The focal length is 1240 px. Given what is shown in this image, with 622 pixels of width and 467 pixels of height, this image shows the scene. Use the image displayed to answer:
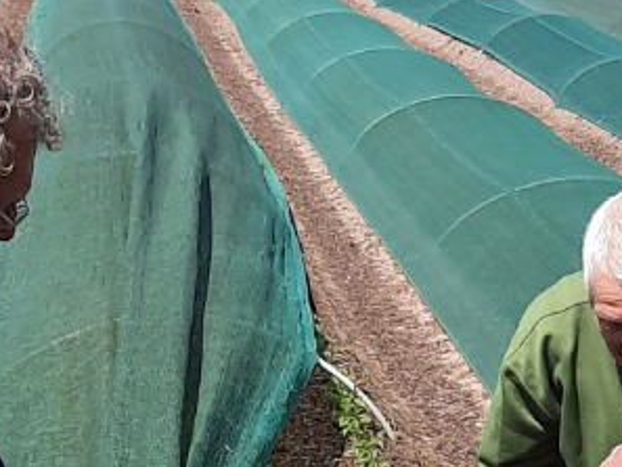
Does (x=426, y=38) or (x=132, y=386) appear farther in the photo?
(x=426, y=38)

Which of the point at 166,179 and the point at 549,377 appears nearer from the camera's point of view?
the point at 549,377

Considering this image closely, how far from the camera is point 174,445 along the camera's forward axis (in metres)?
3.73

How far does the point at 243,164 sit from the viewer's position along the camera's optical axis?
7157 millimetres

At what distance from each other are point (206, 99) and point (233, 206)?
2349 millimetres

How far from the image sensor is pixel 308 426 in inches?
226

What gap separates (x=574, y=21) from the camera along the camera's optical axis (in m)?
13.6

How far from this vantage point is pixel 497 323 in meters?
6.28

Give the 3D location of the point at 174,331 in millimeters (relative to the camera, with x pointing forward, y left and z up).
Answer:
(4465, 481, -351)

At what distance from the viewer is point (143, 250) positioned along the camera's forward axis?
5.26m

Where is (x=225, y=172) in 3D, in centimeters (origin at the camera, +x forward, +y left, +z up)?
(664, 45, 32)

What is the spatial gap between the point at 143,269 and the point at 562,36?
28.3 ft

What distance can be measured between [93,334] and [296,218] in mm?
4684

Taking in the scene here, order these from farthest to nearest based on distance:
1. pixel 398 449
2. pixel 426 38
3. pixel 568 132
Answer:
pixel 426 38
pixel 568 132
pixel 398 449

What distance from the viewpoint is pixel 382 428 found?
5.70 meters

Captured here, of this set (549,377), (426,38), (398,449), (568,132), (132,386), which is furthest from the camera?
(426,38)

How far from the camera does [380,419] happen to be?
558cm

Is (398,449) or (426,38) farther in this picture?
(426,38)

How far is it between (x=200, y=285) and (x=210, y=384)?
2.60 ft

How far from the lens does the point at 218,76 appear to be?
1399cm

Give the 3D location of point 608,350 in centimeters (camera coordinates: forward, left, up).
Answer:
(267, -65, -26)

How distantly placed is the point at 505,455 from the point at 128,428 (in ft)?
4.44

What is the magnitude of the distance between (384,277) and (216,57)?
770 cm
